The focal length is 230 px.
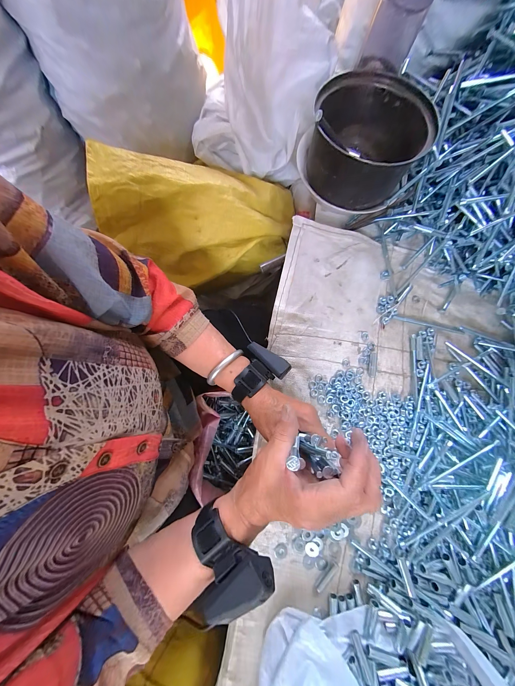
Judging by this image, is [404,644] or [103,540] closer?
[103,540]

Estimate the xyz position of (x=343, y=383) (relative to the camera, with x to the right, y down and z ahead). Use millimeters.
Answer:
(142, 67, 373)

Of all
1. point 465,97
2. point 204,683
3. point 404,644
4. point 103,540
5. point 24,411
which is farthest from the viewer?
point 204,683

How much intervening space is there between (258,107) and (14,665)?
2.249 ft

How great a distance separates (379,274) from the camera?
0.404 m

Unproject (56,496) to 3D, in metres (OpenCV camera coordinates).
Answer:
(-0.158, 0.121, 0.177)

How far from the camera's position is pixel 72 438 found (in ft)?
0.615

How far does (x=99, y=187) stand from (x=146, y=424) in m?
0.332

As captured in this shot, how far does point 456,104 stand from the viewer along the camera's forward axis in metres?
0.337

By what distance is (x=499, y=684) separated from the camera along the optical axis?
0.252 m

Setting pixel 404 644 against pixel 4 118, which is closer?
pixel 404 644

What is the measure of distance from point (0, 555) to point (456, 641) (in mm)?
498

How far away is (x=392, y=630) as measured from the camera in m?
0.302

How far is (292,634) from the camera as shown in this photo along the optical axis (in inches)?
11.72

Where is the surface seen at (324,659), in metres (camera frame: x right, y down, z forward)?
(0.081, 0.386, 0.276)

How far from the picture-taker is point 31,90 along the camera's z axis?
334 mm

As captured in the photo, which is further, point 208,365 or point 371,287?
point 371,287

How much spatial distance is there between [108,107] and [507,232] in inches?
24.93

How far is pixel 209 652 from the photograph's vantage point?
1.339ft

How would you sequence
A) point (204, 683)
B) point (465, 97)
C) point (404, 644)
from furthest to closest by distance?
point (204, 683) → point (465, 97) → point (404, 644)

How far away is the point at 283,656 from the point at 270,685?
0.085 ft

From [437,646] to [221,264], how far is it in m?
0.642

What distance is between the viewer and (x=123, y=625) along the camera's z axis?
0.660 feet
